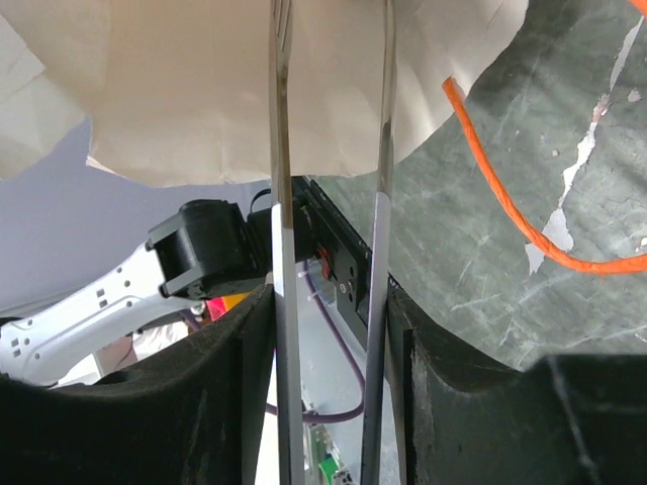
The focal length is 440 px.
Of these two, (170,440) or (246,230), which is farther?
(246,230)

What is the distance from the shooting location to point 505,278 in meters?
0.222

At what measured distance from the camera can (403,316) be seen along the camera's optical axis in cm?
10.7

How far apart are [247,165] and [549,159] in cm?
13.3

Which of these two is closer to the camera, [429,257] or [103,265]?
[429,257]

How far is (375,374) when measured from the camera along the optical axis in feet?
0.410

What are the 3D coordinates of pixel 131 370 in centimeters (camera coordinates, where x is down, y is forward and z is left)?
(2.3, 8.1, 3.4)

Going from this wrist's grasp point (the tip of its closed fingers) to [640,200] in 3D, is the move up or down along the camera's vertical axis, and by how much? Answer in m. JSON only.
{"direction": "up", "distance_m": 0.033}

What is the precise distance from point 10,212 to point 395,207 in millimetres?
573

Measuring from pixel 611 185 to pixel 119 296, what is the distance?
39.3cm

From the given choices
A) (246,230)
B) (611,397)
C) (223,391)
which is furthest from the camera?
(246,230)

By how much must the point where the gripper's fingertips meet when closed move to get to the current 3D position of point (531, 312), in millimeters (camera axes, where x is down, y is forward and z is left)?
(17, 63, -100)

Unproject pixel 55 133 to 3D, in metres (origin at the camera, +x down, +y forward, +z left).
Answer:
(-0.047, 0.196, 0.116)

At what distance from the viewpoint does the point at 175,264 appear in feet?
1.303

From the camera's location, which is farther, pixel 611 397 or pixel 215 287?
pixel 215 287

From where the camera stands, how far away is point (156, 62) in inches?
7.53

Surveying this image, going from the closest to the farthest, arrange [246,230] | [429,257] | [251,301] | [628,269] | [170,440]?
1. [170,440]
2. [251,301]
3. [628,269]
4. [429,257]
5. [246,230]

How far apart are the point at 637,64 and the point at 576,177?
0.045 m

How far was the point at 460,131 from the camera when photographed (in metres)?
0.220

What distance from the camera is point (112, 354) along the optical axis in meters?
0.967

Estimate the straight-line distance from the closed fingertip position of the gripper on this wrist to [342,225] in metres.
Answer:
0.256

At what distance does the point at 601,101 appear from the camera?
5.78 inches

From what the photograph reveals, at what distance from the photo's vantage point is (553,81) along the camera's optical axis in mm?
162

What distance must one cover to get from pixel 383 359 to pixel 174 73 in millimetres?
151

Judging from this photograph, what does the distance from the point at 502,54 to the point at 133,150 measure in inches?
6.67

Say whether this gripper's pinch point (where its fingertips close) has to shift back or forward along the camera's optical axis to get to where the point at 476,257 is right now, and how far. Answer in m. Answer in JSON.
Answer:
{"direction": "forward", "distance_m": 0.090}

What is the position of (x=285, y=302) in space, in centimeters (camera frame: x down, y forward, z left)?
(1.8, 12.9, 1.1)
